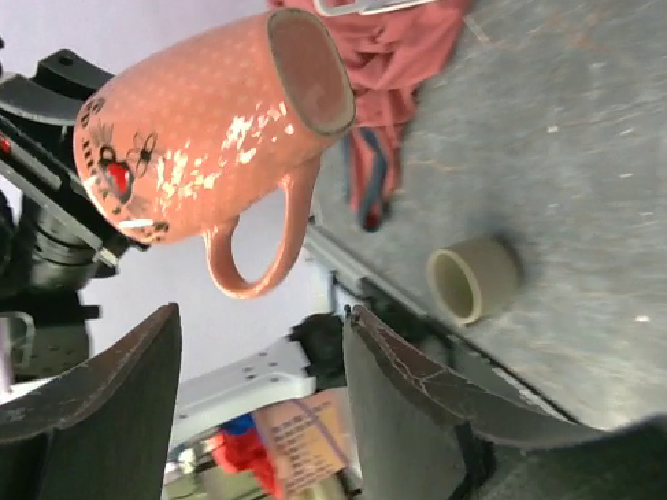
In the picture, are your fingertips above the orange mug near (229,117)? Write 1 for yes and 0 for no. 0.
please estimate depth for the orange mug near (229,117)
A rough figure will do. Around 16 centimetres.
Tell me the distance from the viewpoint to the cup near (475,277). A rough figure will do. Estimated at 42 centimetres.
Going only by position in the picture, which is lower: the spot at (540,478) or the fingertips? In the picture, the spot at (540,478) appears lower than the fingertips.
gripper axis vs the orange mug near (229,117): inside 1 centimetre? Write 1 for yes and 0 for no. 0
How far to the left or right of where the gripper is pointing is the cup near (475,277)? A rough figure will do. From here, 17 centimetres right.
